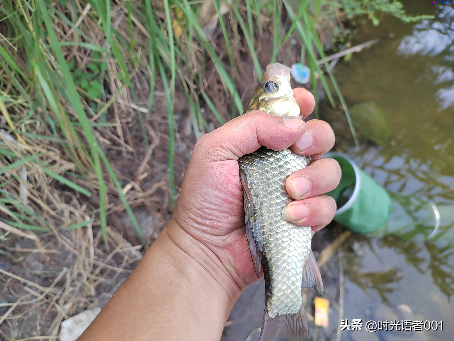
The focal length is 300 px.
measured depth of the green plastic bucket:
21 inches
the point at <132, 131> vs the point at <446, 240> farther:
the point at <446, 240>
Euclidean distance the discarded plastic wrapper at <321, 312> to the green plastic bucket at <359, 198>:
9 inches
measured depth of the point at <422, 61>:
30 inches
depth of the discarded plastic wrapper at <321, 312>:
22 inches
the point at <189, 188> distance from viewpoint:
14 inches
